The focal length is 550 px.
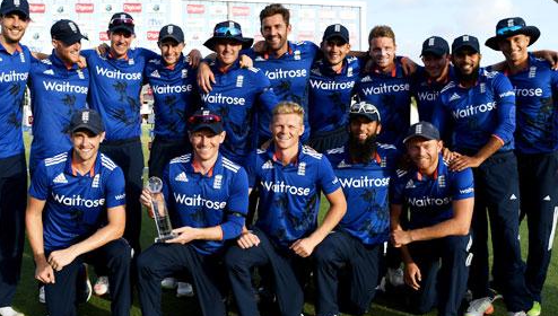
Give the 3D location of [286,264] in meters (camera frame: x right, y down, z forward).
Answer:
(0.05, 0.80, 4.09)

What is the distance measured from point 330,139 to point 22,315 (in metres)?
3.01

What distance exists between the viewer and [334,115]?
5162mm

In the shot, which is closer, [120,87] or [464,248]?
[464,248]

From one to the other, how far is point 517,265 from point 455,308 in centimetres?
74

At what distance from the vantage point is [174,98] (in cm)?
495

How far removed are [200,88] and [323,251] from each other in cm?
176

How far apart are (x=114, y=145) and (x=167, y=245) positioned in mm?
1357

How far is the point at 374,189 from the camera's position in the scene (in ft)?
14.3

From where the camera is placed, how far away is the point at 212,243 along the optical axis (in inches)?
158

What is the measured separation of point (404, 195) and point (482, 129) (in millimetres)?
781

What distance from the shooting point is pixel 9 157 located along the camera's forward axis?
4151 mm

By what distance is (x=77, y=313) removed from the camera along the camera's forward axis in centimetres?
412

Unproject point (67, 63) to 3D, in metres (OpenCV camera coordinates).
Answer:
(-1.76, -0.79, 4.48)

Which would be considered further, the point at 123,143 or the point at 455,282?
the point at 123,143

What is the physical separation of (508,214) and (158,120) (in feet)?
10.0

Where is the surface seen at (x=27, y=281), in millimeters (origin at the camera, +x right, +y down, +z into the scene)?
(-2381, 1172, 5056)

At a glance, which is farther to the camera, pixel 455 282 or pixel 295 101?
pixel 295 101

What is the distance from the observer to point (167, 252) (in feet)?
12.5

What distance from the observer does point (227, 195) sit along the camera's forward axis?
3990 mm

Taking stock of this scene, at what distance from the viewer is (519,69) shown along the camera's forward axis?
449 cm
